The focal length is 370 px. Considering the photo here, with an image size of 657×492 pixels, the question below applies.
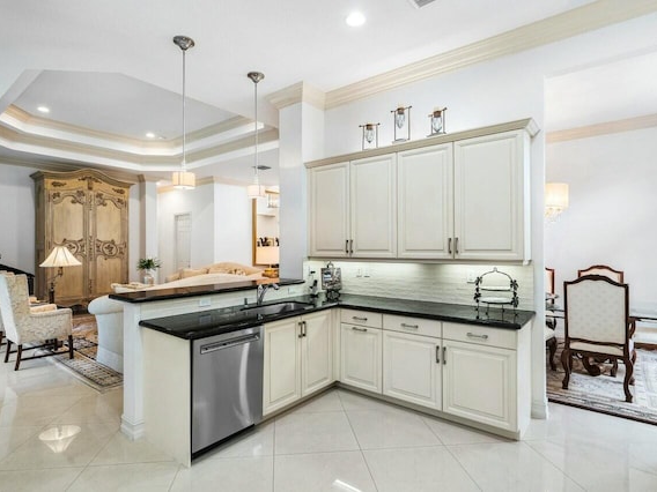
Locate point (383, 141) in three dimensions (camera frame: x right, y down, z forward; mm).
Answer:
(573, -1105, 3911)

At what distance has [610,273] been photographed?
207 inches

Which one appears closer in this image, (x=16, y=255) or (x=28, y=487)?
(x=28, y=487)

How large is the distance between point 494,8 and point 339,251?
2386 millimetres

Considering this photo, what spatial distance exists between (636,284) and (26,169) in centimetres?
1047

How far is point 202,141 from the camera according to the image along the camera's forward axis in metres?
6.82

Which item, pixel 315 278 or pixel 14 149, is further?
pixel 14 149

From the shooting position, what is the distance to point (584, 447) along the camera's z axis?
263 cm

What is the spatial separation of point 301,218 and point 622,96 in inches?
163

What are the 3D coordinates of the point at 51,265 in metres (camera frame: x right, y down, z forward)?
(-4.14, 0.29, 5.30)

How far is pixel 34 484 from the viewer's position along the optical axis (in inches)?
82.7

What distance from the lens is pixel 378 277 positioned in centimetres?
394

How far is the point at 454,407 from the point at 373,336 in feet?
2.73

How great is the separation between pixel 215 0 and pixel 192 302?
89.1 inches

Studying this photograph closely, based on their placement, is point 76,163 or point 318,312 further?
point 76,163

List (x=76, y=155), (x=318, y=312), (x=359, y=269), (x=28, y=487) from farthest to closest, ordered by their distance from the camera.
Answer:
1. (x=76, y=155)
2. (x=359, y=269)
3. (x=318, y=312)
4. (x=28, y=487)

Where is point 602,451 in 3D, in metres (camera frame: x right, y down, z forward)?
(1.85, 1.40, 2.59)

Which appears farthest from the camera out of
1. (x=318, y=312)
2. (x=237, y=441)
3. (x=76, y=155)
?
(x=76, y=155)

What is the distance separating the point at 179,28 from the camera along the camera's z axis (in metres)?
2.92

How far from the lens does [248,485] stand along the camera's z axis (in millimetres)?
2152

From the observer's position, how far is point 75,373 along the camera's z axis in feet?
12.9

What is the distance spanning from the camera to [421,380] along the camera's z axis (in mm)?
3028

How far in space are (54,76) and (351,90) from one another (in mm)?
3603
